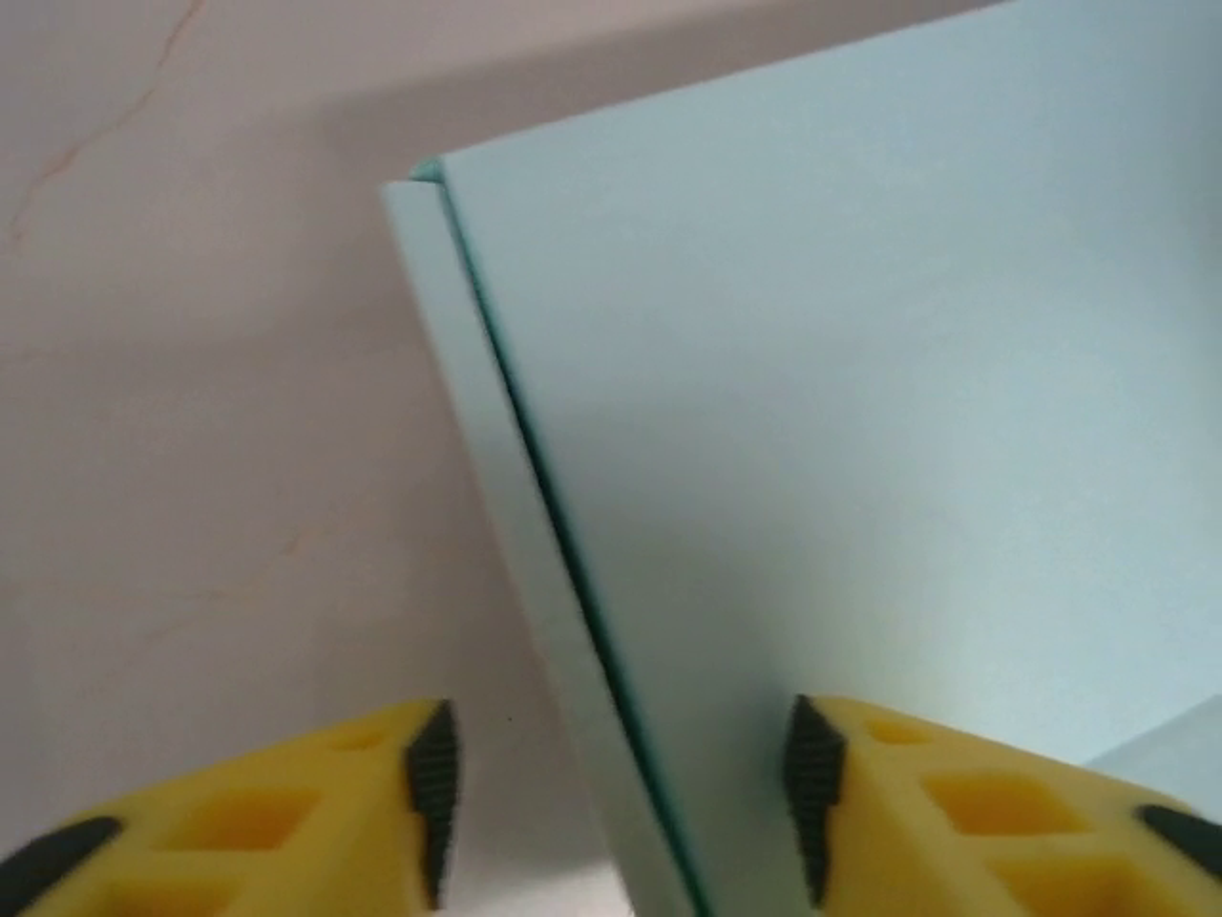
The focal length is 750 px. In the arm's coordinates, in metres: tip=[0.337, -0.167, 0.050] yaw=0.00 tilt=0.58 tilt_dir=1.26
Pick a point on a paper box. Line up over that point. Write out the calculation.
Paper box: at (860, 383)
Spot straight below the gripper: (624, 736)
Offset right in the picture ≈ 0.032 m
Offset up in the picture ≈ 0.045 m
Picture right, in the arm's axes = (cos(yaw), sin(yaw)) = (cos(0.00), sin(0.00)) = (1.000, 0.000)
Picture up, in the arm's axes = (-sin(yaw), cos(yaw)) = (0.000, 1.000)
Move = offset right × picture right + offset up × picture up = 0.032 × (1.000, 0.000) + 0.045 × (0.000, 1.000) = (0.032, 0.045) m
Goal = tip + move = (0.337, -0.167) + (0.032, 0.045) = (0.369, -0.122) m
Distance to move = √(0.032² + 0.045²) = 0.055 m
Lined up to begin with (within 0.02 m)? 0.055 ≥ 0.02, so no
